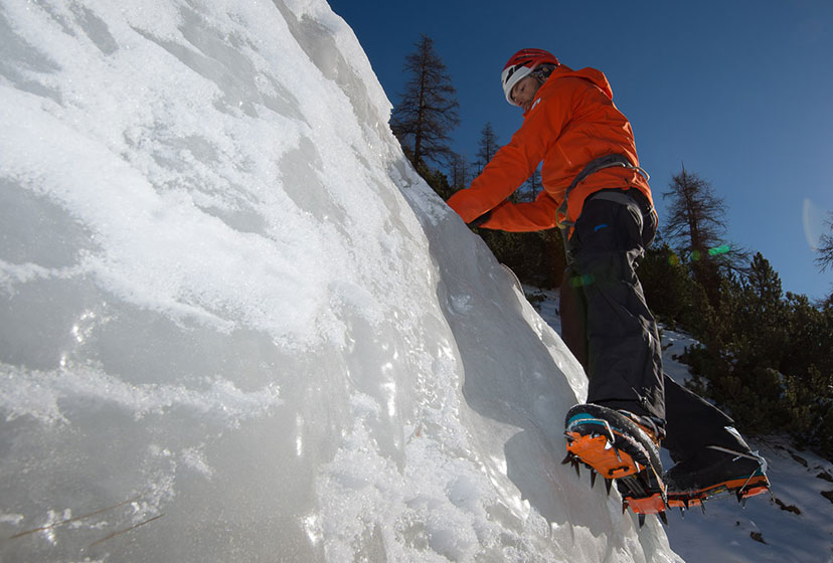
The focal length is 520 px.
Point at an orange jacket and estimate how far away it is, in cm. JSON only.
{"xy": [562, 152], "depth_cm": 175.3}
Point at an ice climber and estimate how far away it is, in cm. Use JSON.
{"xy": [605, 291], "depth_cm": 146.4}
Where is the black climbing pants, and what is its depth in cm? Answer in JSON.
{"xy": [627, 326], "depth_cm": 140.1}
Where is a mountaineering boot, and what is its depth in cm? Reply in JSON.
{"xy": [619, 453], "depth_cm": 124.6}
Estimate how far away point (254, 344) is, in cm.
87.3
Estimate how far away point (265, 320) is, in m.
0.90
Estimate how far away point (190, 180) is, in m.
0.93
